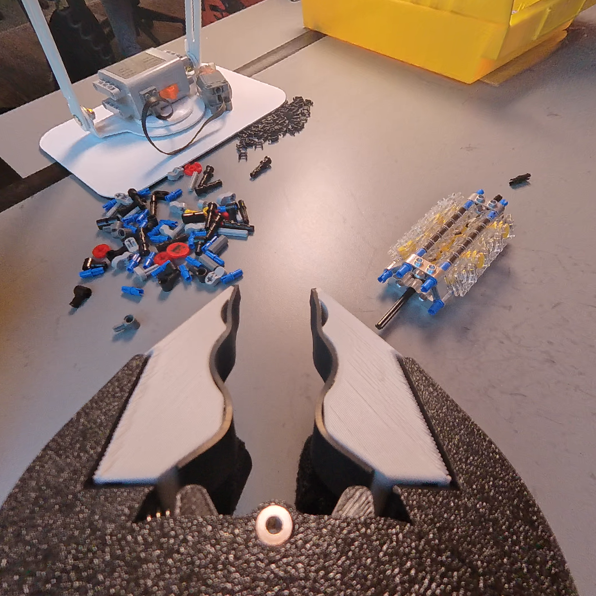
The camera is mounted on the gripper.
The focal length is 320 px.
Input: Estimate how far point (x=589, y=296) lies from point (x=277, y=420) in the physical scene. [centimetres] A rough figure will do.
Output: 20
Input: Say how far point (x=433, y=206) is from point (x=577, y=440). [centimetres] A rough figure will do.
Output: 16
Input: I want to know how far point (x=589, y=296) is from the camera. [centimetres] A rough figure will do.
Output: 21
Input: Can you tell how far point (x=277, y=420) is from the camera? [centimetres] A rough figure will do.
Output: 16
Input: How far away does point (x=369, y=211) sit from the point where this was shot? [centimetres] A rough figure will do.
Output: 26
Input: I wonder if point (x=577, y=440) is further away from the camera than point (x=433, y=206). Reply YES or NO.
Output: NO.
